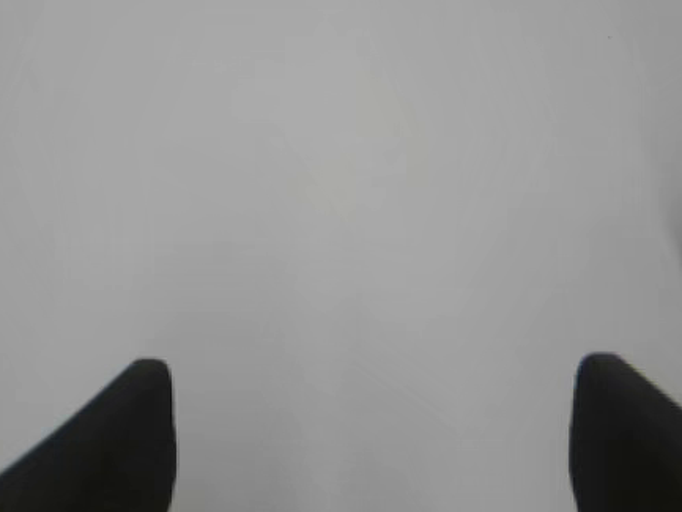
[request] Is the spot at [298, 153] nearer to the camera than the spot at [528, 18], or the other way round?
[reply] spot at [298, 153]
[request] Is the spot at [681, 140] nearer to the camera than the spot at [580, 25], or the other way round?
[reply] spot at [681, 140]
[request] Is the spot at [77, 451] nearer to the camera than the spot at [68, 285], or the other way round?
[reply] spot at [77, 451]
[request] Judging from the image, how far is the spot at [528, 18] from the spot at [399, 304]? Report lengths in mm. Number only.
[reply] 298
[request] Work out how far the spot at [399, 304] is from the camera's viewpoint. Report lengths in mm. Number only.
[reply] 423
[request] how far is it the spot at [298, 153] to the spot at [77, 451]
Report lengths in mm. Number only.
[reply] 418
